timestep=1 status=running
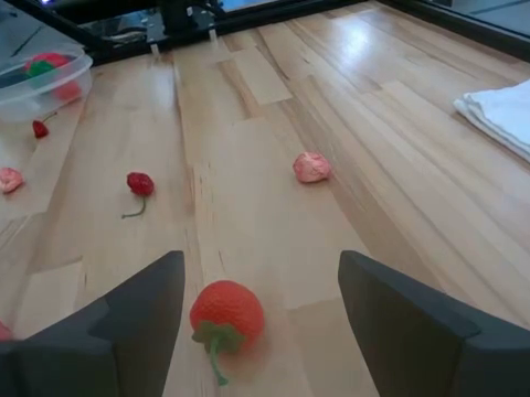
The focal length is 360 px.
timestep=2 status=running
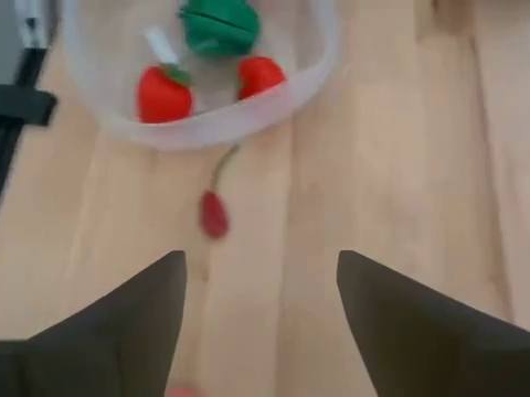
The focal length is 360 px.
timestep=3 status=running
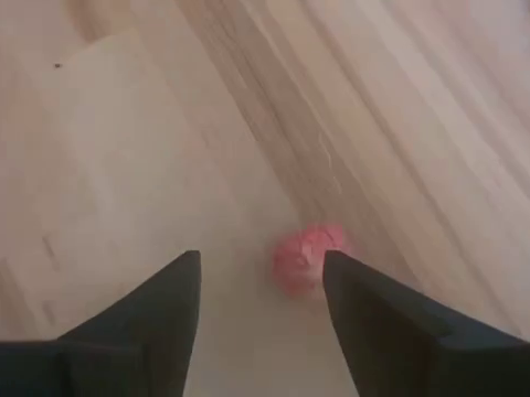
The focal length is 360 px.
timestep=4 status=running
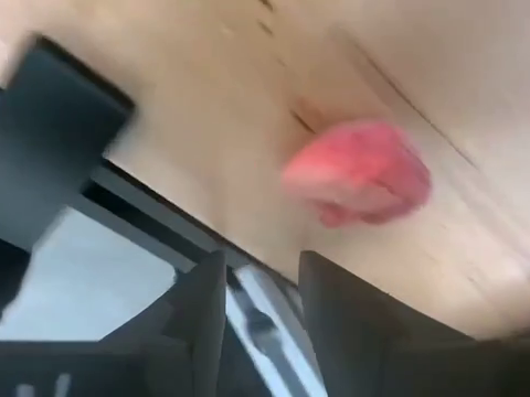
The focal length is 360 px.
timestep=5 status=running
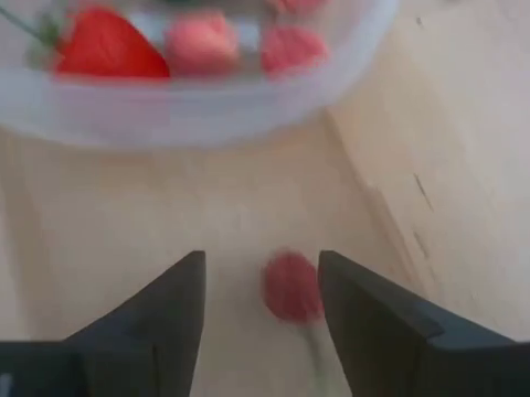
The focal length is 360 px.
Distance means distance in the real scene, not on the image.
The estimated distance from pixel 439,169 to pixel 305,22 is 8.5 cm.
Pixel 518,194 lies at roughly 15.0 cm from the camera.
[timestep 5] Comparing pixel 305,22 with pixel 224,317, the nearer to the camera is pixel 224,317.
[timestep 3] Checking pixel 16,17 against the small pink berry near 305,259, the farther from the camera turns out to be pixel 16,17.
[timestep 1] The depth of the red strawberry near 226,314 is 18.5 cm.
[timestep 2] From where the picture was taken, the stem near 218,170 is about 24.1 cm away.
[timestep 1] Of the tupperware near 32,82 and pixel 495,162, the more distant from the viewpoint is the tupperware near 32,82.
